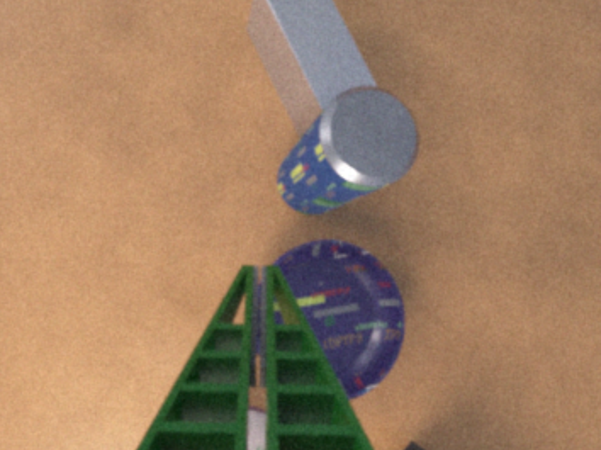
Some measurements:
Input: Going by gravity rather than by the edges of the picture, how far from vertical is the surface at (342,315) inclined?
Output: 90°
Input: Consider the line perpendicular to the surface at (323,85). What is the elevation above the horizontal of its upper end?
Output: 89°
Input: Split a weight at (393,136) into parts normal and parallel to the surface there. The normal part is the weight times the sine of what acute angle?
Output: 90°
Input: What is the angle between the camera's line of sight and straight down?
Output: 14°
